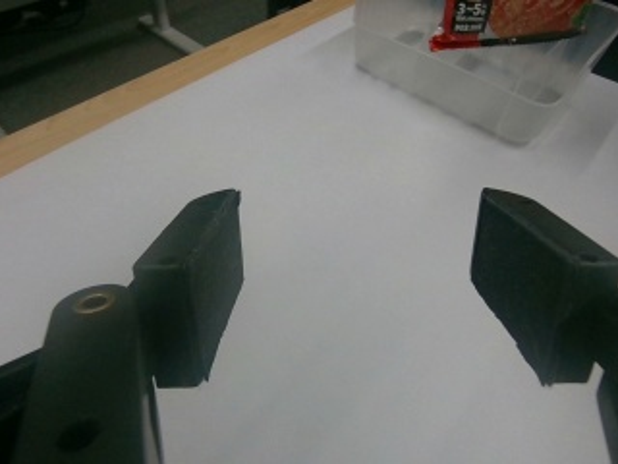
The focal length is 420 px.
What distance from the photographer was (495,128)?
393mm

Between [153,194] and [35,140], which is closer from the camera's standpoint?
[153,194]

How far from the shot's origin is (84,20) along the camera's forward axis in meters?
1.843

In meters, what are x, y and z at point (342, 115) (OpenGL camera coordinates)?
(0.034, 0.116, -0.413)

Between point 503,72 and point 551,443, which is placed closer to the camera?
point 551,443

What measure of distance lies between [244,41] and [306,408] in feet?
1.440

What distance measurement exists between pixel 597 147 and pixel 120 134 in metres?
0.453

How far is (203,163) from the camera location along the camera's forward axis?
364mm

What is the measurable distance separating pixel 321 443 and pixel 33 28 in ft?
7.051

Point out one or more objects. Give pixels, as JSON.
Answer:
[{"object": "tub", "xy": [503, 82]}]

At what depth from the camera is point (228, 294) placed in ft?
0.308

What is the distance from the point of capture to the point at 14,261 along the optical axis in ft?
0.974

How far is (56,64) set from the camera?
162.0 cm

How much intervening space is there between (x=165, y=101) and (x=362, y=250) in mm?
255

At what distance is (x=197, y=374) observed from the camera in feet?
0.260

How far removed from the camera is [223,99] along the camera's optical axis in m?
0.423

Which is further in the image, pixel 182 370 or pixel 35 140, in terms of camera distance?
pixel 35 140

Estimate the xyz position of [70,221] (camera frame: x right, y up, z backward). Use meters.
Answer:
(-0.178, 0.008, -0.321)
